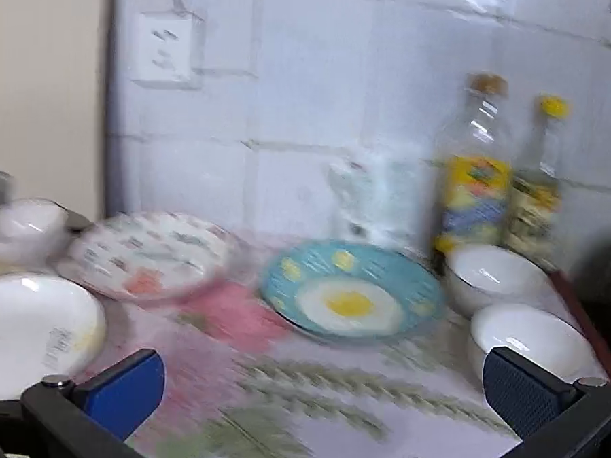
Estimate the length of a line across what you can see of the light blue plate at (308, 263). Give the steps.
Physical size ≈ 20.0 cm
Opposite edges: (262, 279), (444, 307)
Apparent size = sqrt((444 - 262)^2 + (307 - 279)^2) = 184 px
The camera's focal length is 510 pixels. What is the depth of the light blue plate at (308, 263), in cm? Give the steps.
Distance = focal length * physical size / apparent size = 510 * 20.0 / 184 = 55.4 cm
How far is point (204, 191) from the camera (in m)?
0.693
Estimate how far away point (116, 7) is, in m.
0.581
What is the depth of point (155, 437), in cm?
37.2
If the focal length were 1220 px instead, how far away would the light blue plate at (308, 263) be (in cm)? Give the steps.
Distance = focal length * physical size / apparent size = 1220 * 20.0 / 184 = 132.6 cm
